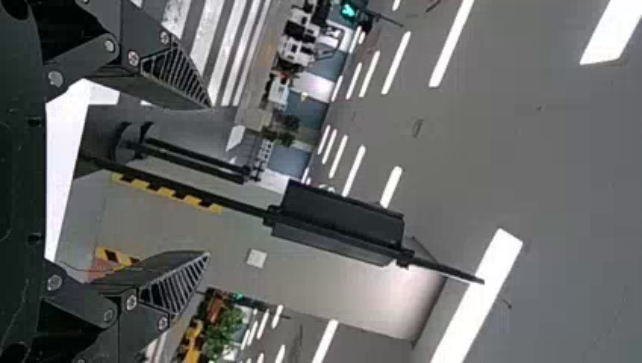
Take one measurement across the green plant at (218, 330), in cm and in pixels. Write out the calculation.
Physical size ≈ 72.2 cm
Endpoints: (209, 326), (232, 338)
Size in pixels = sqrt((232 - 209)^2 + (338 - 326)^2) = 26 px
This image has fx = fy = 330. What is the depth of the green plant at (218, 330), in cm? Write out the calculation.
Distance = focal length * physical size / size in pixels = 330 * 72.2 / 26 = 916.4 cm
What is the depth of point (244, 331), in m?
9.561
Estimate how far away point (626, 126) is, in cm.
165.5
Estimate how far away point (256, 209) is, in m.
1.666
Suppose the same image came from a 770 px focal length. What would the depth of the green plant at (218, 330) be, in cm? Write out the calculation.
Distance = focal length * physical size / size in pixels = 770 * 72.2 / 26 = 2138.2 cm
